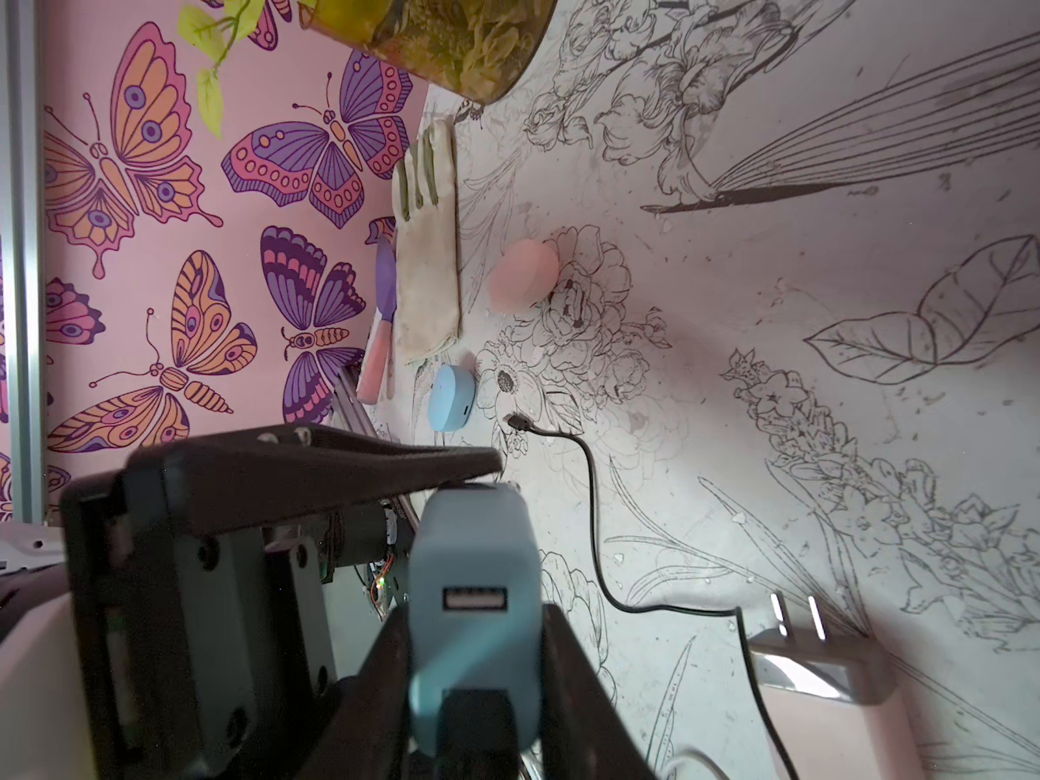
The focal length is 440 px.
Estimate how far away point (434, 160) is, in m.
0.476
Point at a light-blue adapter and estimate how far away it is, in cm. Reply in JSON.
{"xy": [472, 554], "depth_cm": 8.4}
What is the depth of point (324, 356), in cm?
72.1
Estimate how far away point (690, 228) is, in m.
0.235
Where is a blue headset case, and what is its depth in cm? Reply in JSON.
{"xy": [453, 399], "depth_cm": 38.2}
